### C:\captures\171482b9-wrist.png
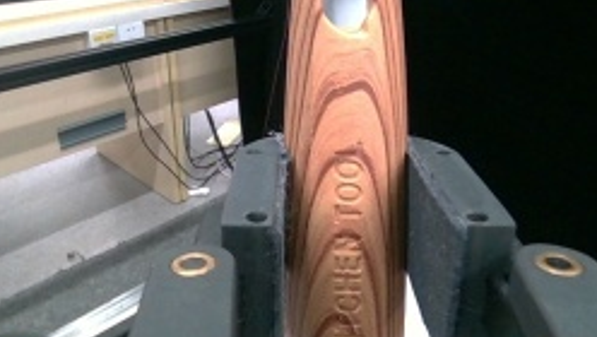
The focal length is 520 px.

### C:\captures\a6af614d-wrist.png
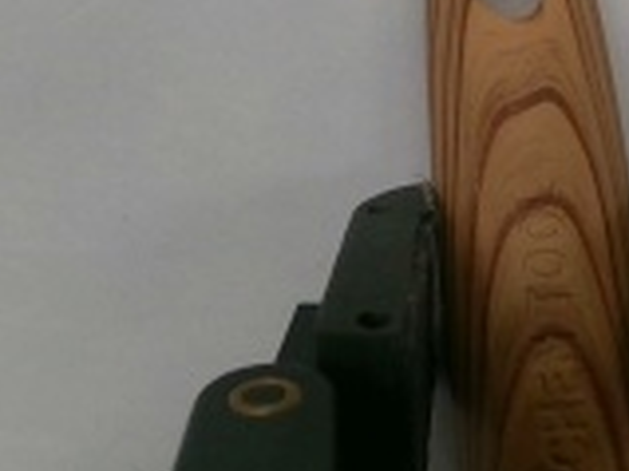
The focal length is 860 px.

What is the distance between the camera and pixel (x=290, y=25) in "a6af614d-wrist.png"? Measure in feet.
0.4
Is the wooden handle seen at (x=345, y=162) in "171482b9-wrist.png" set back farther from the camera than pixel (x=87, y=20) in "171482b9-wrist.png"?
No
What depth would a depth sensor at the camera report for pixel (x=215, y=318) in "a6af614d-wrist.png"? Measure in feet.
0.4
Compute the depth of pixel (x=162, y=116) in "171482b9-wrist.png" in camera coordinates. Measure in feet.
5.5
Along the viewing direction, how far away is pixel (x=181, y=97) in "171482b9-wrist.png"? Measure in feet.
5.6
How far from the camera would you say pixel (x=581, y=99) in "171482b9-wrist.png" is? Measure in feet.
3.5
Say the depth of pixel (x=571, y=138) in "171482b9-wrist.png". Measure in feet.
3.6
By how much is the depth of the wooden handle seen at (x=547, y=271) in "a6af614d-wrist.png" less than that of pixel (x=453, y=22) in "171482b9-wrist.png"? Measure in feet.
3.6
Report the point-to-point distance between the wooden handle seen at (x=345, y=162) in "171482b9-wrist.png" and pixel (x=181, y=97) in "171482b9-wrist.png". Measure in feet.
5.5
